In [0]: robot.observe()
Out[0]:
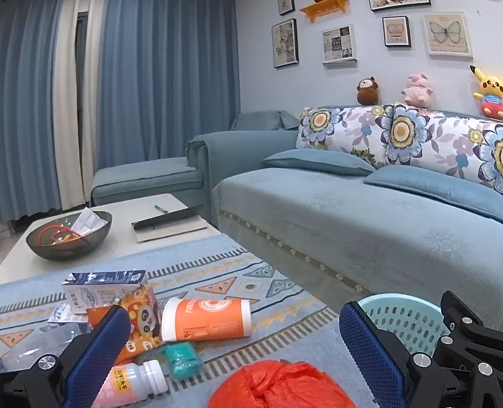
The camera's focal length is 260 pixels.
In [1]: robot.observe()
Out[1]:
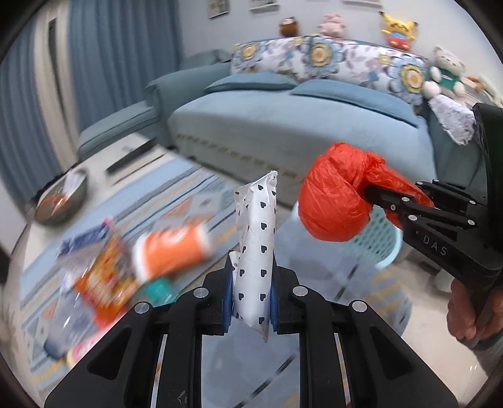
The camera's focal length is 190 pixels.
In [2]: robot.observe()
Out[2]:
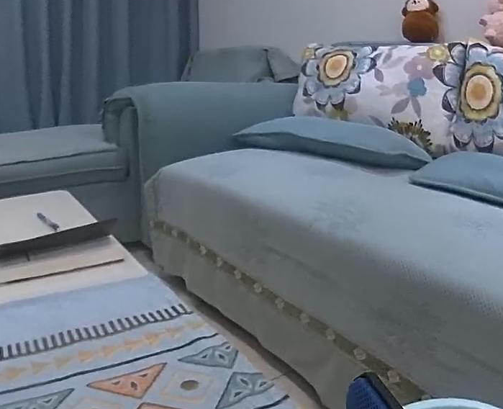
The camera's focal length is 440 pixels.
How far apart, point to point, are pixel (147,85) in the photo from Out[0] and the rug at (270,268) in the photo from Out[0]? 236 centimeters
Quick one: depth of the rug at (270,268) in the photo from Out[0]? 52 centimeters
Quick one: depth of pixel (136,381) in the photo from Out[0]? 20 centimeters
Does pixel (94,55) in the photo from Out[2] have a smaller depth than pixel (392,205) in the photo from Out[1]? no
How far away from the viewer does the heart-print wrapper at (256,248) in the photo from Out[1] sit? 10 centimeters
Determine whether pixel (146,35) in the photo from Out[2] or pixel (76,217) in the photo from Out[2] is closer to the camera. pixel (76,217) in the photo from Out[2]
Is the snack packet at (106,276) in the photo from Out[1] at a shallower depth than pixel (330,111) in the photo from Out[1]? yes
